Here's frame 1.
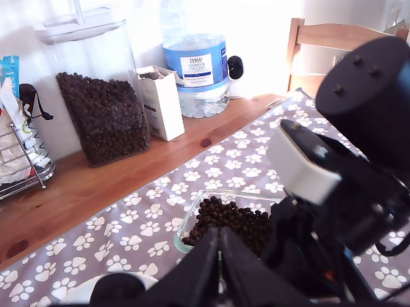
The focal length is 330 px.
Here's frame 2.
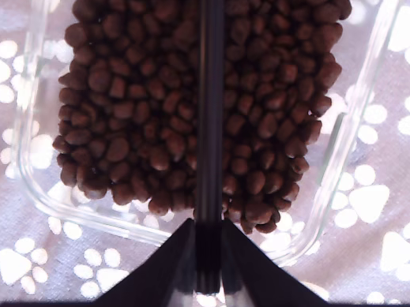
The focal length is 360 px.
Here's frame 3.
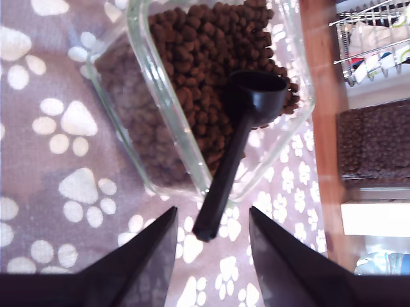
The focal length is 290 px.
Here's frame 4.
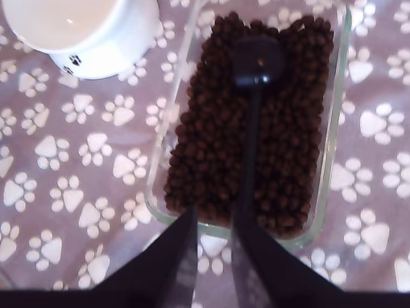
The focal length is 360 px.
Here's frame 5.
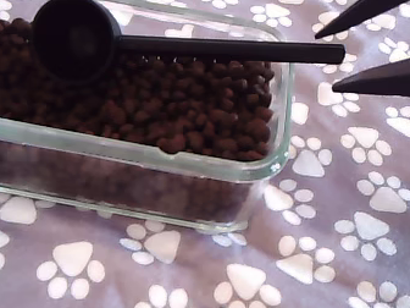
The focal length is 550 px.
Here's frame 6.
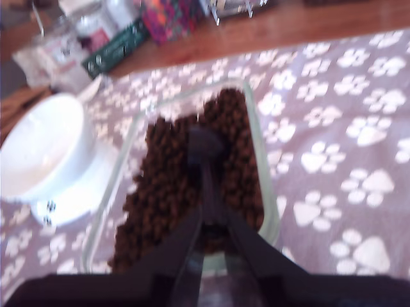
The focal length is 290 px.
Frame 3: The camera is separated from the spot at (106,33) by 17.7 cm.
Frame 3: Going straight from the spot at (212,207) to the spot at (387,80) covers 58.1 cm.
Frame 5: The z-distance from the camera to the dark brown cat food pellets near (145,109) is 29.7 cm.
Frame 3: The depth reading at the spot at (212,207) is 12.4 cm.
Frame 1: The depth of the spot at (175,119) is 75.7 cm.
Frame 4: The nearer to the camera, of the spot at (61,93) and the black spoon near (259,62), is the black spoon near (259,62).
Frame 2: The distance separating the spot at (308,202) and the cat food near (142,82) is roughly 10.8 cm.
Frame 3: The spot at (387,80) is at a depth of 56.3 cm.
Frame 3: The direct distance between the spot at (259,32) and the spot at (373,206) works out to 37.0 cm.
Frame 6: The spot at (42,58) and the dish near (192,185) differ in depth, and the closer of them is the dish near (192,185).
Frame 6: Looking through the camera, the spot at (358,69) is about 30.0 cm away.
